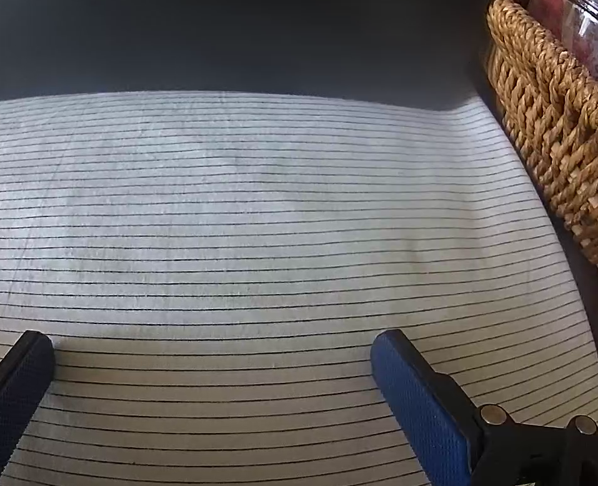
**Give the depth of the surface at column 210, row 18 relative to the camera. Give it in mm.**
around 156 millimetres

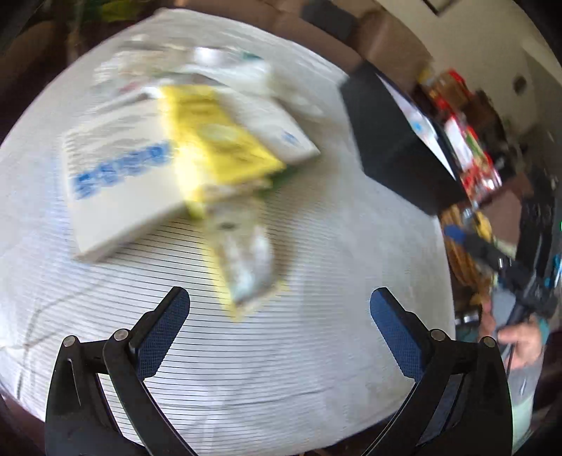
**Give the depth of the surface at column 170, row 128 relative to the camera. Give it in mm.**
around 185 millimetres

